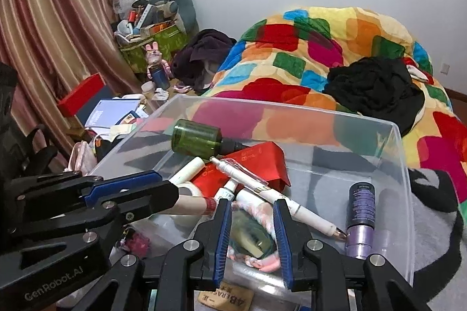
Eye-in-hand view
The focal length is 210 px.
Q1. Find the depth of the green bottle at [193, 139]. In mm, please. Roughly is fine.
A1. Somewhere near 233 mm.

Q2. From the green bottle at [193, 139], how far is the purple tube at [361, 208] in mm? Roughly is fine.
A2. About 190 mm.

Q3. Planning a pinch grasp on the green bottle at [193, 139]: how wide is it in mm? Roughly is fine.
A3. Maybe 39 mm.

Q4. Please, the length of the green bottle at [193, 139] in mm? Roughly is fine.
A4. That's around 80 mm.

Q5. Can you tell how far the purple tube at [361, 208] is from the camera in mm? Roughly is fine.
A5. Close to 156 mm.

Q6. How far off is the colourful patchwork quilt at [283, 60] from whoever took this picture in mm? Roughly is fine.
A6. Maybe 611 mm.

